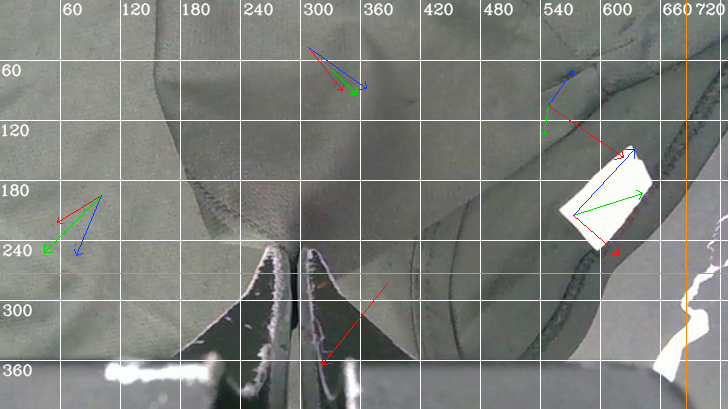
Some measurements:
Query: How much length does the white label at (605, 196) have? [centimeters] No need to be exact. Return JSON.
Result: {"value_cm": 3}
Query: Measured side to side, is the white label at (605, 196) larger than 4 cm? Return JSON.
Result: {"value": false}
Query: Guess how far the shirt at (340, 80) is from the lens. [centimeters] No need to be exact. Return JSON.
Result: {"value_cm": 20}
